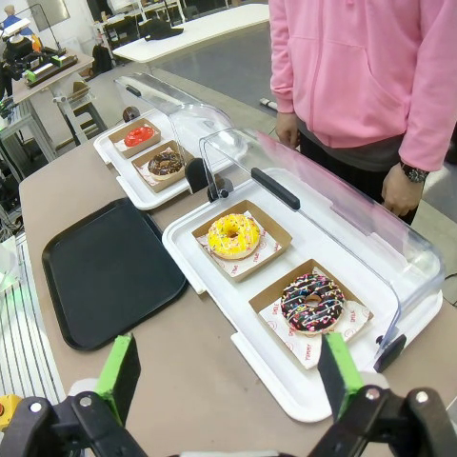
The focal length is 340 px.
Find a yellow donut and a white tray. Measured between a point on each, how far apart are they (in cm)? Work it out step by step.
Yellow donut: pixel (232, 237), depth ~ 61.6 cm
White tray: pixel (296, 386), depth ~ 43.2 cm
Offset in the image plane ~ 21.8 cm
Depth offset = 61.6 - 43.2 = 18.4 cm
Total distance = sqrt(offset in the image plane**2 + depth offset**2) = sqrt(21.8**2 + 18.4**2) = 28.5 cm
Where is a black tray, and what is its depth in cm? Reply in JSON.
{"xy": [112, 273], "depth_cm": 66.2}
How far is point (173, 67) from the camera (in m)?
3.748
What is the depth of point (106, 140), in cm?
102.1
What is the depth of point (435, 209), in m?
1.529
